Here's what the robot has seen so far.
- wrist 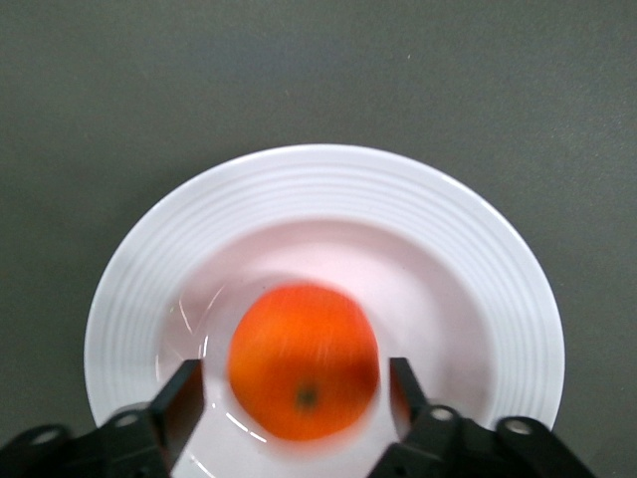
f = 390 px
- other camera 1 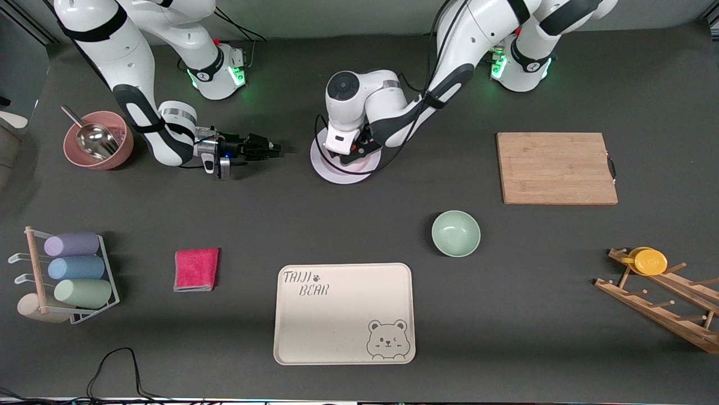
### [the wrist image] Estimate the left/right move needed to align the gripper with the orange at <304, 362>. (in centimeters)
Right by 0.4cm

